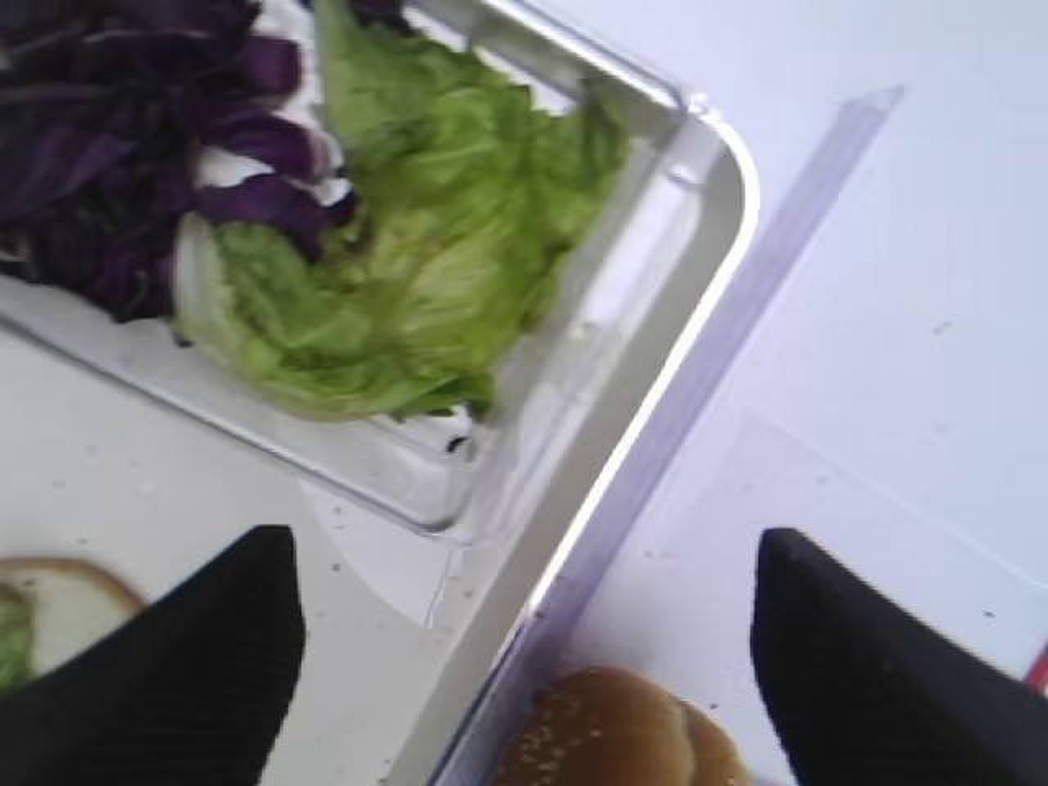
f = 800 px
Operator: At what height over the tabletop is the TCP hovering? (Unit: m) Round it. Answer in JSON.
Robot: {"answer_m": 0.15}
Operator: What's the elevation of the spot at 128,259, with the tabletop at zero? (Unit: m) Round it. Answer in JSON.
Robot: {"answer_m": 0.02}
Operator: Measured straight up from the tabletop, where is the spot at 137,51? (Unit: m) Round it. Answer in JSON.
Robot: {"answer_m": 0.02}
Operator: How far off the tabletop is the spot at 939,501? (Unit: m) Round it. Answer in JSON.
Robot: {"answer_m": 0.00}
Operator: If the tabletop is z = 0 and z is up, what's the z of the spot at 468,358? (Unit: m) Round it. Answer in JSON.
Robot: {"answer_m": 0.03}
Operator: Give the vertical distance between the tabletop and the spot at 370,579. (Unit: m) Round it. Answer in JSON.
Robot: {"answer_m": 0.00}
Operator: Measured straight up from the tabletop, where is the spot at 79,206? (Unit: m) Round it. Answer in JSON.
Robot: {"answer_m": 0.02}
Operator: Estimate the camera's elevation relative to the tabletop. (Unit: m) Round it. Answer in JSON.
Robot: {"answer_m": 0.26}
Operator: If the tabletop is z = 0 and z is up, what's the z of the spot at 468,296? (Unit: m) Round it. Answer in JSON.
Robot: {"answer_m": 0.02}
